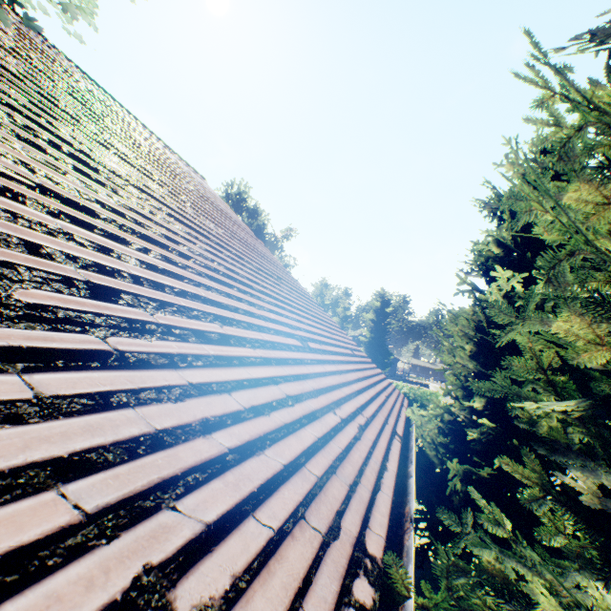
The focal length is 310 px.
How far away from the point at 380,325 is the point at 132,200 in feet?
163

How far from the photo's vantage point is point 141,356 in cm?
142

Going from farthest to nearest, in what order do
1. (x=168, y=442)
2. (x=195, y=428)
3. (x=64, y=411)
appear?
1. (x=195, y=428)
2. (x=168, y=442)
3. (x=64, y=411)

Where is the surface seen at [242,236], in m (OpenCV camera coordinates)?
(-1.25, -1.39, 6.13)

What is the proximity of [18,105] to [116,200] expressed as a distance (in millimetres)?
861

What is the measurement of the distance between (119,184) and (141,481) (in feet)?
8.55

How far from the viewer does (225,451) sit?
4.71 ft

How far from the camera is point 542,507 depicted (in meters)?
1.84

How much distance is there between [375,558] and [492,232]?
6993 millimetres

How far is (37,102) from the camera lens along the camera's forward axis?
2.50 m

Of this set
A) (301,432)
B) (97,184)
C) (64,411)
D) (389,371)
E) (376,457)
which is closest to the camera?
(64,411)

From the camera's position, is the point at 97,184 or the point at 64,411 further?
the point at 97,184

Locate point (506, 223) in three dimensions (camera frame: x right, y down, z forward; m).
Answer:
(4.58, -1.86, 6.97)

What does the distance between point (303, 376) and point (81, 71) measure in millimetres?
5537

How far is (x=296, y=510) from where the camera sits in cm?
155

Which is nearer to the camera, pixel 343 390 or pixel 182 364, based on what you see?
pixel 182 364

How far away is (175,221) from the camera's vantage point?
3258mm

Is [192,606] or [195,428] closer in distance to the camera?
[192,606]

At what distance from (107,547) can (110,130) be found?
4.37 meters

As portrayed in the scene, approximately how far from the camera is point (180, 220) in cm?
345

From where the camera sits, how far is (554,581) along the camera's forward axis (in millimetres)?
1760

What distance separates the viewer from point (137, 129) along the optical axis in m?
5.08

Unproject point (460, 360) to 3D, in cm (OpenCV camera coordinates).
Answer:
(349, 123, 687)
